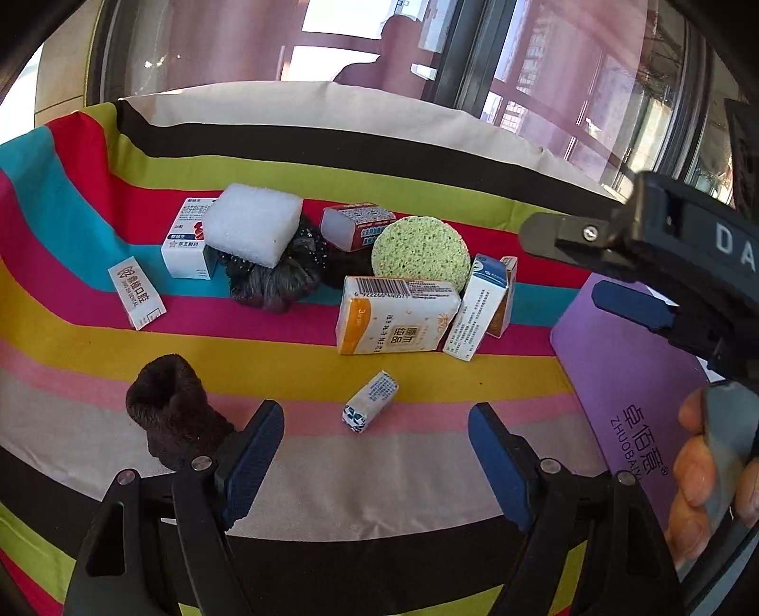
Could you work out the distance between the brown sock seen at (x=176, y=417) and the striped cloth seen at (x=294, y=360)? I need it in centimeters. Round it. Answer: It's about 9 cm.
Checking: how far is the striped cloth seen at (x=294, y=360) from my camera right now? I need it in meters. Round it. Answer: The depth is 0.18 m.
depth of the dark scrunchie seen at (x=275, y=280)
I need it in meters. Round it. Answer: 0.19 m or so.
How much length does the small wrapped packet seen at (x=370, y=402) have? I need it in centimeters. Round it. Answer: My estimate is 4 cm.
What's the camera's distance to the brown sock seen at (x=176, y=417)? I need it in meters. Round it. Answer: 0.09 m, roughly.
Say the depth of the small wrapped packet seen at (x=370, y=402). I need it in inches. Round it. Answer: Roughly 6 in from the viewpoint.
